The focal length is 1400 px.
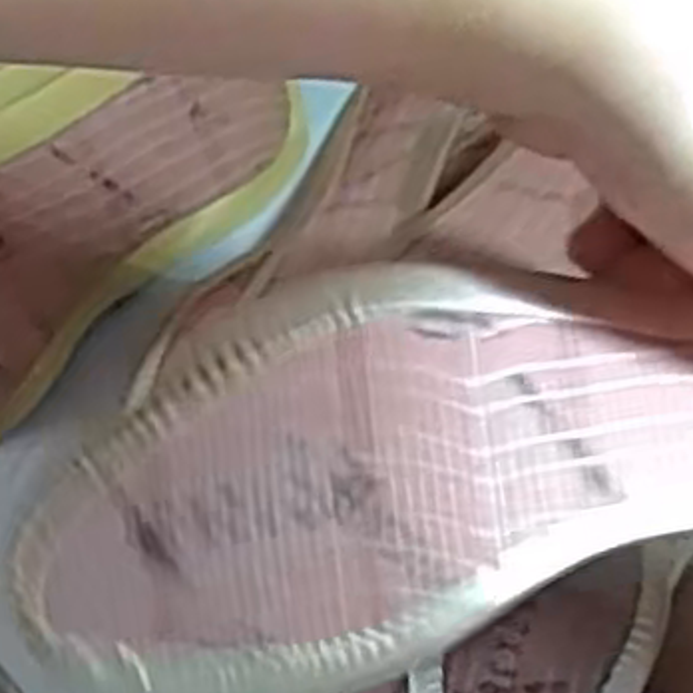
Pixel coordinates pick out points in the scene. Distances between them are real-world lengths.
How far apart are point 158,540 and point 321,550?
0.119 feet

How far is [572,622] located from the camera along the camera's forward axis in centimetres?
40.7

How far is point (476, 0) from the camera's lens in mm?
232

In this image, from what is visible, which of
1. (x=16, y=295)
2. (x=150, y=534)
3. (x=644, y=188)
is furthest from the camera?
(x=16, y=295)

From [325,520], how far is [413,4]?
92 mm

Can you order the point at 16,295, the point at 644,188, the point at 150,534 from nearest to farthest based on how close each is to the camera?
the point at 644,188 → the point at 150,534 → the point at 16,295

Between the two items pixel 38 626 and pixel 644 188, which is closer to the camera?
pixel 644 188

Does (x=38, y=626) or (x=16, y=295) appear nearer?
(x=38, y=626)

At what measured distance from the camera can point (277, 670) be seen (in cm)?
25.7

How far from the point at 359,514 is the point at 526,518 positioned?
3.1 cm

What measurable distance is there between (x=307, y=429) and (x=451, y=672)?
0.589ft

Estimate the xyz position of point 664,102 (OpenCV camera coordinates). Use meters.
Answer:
(0.053, -0.040, 0.238)

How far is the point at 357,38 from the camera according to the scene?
246 mm

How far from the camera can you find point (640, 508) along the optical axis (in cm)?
26.0

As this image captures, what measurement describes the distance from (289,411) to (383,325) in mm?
24

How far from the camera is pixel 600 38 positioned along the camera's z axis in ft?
0.770

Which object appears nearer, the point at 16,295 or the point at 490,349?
the point at 490,349

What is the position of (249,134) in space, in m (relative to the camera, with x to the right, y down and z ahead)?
(-0.035, -0.076, 0.527)

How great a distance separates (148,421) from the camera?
0.282m

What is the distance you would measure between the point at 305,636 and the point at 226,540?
25 millimetres

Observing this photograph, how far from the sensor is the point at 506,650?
1.361 ft

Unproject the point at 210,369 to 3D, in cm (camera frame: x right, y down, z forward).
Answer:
(-2.7, 0.5, 27.9)

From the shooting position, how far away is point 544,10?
0.763 ft
